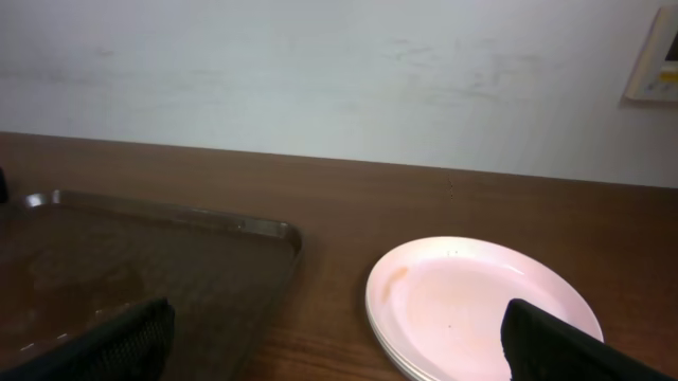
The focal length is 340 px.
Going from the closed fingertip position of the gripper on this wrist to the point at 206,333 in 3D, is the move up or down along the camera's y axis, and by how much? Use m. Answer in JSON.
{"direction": "down", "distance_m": 0.090}

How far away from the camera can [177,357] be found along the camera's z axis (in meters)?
0.274

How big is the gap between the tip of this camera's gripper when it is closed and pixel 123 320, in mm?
51

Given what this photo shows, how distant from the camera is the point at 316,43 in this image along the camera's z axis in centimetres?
55.7

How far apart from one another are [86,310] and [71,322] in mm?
14

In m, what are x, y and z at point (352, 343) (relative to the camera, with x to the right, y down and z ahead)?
(0.014, 0.131, 0.291)

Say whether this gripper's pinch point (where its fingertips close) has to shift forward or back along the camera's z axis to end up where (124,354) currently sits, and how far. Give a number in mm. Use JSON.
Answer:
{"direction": "back", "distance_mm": 20}

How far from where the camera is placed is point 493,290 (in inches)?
13.32

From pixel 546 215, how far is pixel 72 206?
660 millimetres

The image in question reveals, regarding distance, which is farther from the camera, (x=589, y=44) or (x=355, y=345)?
(x=589, y=44)

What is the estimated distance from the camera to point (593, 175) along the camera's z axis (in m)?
0.576

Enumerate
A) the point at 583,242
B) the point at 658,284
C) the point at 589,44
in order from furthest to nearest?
1. the point at 589,44
2. the point at 583,242
3. the point at 658,284

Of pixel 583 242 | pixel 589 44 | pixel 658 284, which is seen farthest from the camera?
pixel 589 44

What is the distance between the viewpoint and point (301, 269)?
372 millimetres

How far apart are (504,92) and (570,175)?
190 millimetres

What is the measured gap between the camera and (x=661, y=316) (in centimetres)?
32.3

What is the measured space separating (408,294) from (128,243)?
0.323 m

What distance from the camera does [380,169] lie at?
60.4 centimetres

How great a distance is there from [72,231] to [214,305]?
0.784 ft

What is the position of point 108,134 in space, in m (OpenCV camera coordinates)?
(-0.472, -0.113, 0.708)

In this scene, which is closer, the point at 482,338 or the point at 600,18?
the point at 482,338

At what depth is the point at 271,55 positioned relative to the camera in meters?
0.577

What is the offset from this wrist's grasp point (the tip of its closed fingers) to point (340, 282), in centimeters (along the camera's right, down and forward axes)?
(0.5, 6.1, 26.1)

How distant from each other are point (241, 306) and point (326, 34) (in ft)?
1.408

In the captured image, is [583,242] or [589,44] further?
[589,44]

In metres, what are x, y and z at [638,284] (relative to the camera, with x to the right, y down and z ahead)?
(0.321, 0.101, 0.361)

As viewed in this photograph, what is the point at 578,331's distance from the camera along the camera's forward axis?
0.073m
